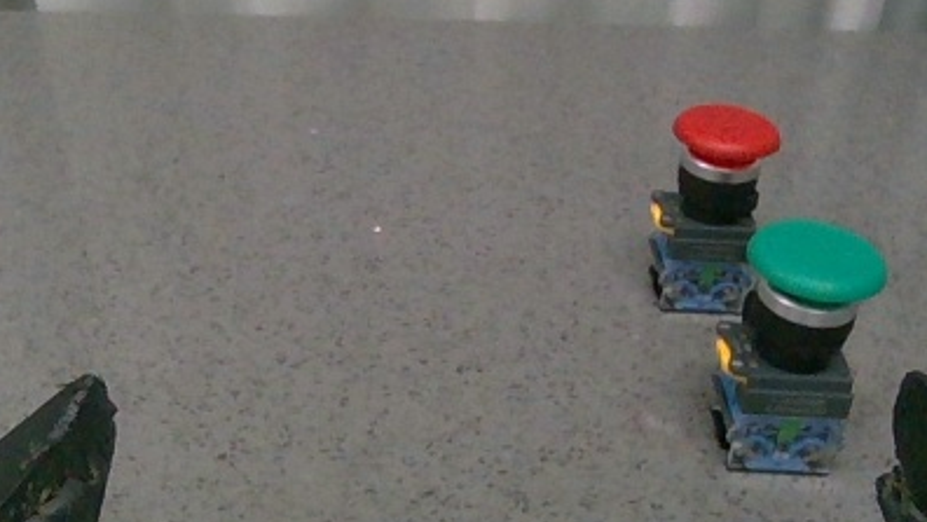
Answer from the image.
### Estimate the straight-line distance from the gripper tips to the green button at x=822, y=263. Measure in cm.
18.8 cm

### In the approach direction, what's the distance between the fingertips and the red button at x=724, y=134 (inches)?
9.0 in

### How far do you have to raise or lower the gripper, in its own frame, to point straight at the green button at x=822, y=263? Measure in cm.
down: 7.5 cm

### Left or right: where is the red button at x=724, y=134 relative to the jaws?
right

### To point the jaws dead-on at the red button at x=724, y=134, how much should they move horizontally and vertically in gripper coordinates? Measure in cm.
right: 10.8 cm; down: 8.2 cm

